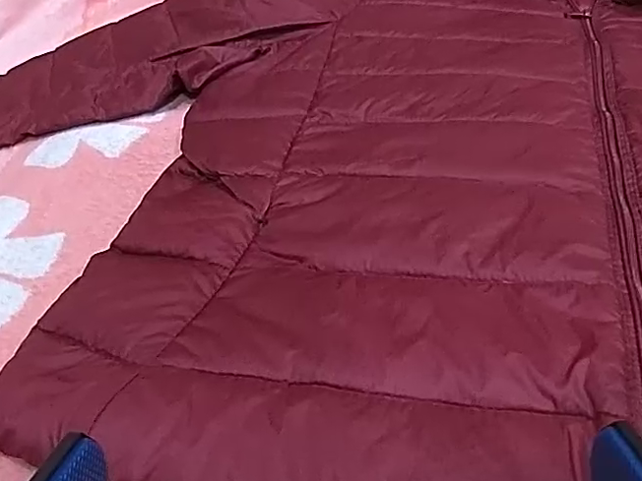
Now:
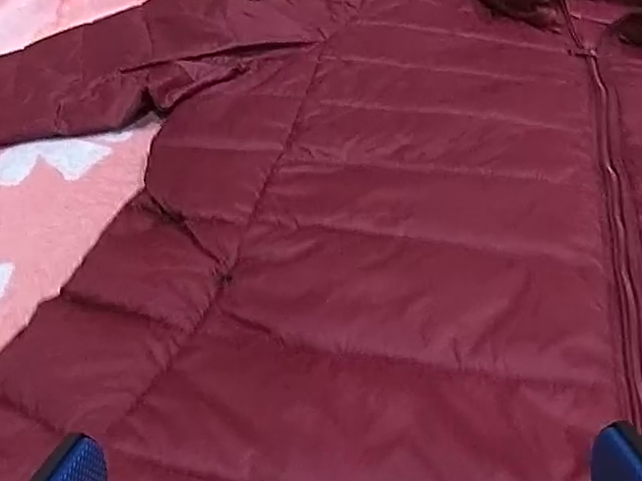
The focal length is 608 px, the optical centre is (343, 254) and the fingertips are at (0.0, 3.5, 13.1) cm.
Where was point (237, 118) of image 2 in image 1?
[262, 92]
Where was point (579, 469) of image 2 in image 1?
[584, 351]
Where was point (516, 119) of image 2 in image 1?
[516, 74]
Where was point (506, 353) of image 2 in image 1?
[513, 262]
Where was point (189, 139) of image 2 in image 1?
[219, 112]
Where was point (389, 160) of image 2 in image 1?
[402, 116]
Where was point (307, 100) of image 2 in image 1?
[325, 72]
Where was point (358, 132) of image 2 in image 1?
[373, 95]
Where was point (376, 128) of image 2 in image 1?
[389, 90]
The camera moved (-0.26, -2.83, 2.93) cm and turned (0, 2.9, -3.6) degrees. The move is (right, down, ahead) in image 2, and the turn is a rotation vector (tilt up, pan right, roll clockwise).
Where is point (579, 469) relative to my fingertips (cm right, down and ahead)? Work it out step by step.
In image 1: (584, 351)
Lens distortion: too large to triangulate
Depth: about 16.8 cm
Right of the camera: about 7.2 cm
Down from the camera: about 6.6 cm
Offset = (right, down, depth) - fingertips = (7.2, 6.6, 16.8) - (0.0, 3.5, 13.1) = (7.2, 3.1, 3.7) cm
Between the fingers? no
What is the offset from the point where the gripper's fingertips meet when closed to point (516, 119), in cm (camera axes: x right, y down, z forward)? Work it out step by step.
In image 1: (516, 74)
Lens distortion: too large to triangulate
Depth: about 33.3 cm
Right of the camera: about 9.9 cm
Down from the camera: about -7.8 cm
Offset = (right, down, depth) - fingertips = (9.9, -7.8, 33.3) - (0.0, 3.5, 13.1) = (9.9, -11.3, 20.2) cm
Between the fingers? no
